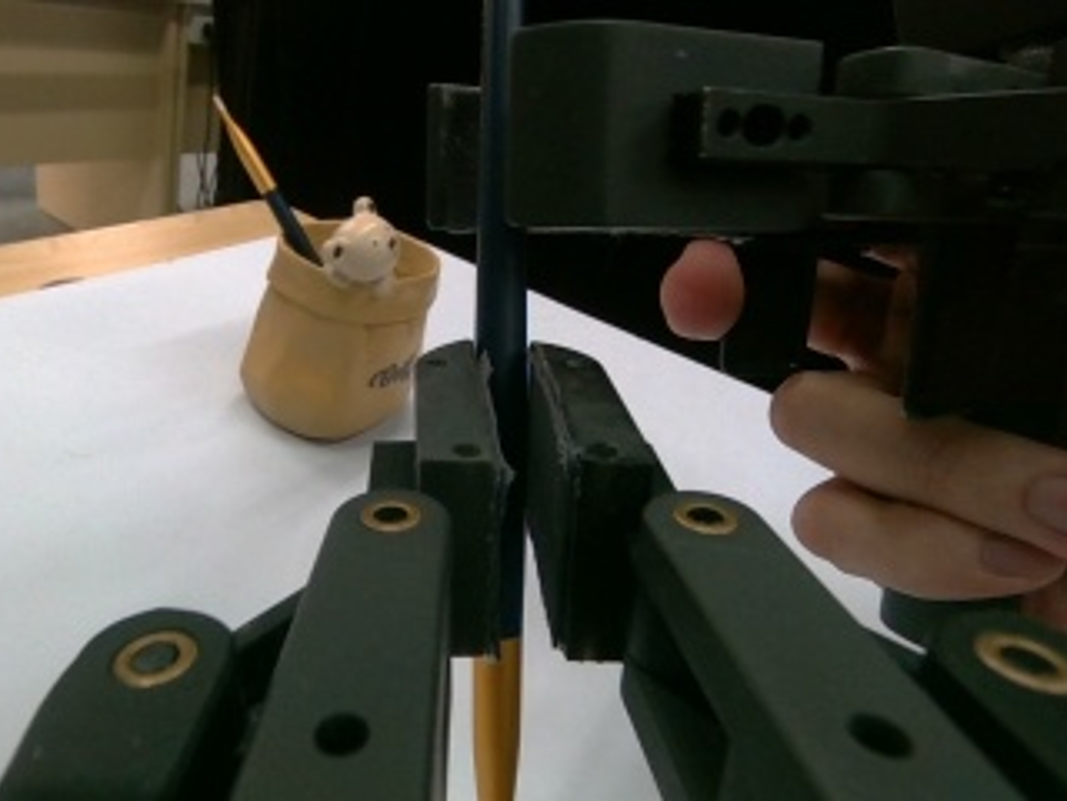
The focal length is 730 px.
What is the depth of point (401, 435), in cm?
34.4
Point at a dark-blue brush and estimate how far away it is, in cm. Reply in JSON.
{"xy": [498, 201], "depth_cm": 10.2}
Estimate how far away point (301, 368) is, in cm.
30.7
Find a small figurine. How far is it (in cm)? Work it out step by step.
Pixel: (365, 248)
Opposite edges: (344, 282), (385, 225)
Size in the image = √((385 − 344)² + (282 − 225)²) = 70 px
Actual size ≈ 2.7 cm
Distance = focal length × actual size ÷ size in the image = 730 × 2.7 ÷ 70 = 28.2 cm
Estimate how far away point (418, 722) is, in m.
0.05
